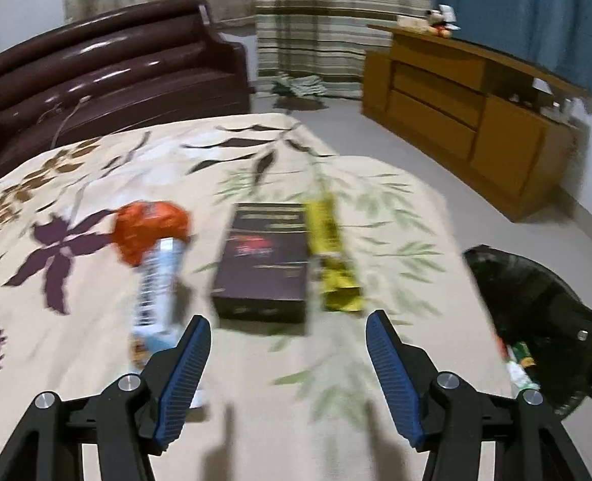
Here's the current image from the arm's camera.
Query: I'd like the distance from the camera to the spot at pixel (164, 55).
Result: Looks like 184.0 cm.
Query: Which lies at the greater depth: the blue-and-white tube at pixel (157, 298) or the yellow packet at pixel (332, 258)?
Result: The yellow packet.
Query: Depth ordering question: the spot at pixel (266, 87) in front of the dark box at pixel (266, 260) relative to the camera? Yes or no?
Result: No
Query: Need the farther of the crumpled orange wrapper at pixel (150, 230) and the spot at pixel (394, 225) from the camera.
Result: The spot at pixel (394, 225) is farther.
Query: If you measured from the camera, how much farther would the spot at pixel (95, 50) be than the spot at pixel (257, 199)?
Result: I'd say 128.1 cm.
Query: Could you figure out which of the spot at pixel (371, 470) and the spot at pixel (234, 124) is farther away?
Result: Looks like the spot at pixel (234, 124).
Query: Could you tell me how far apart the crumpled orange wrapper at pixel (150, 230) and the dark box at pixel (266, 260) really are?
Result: Looks like 8.3 cm.
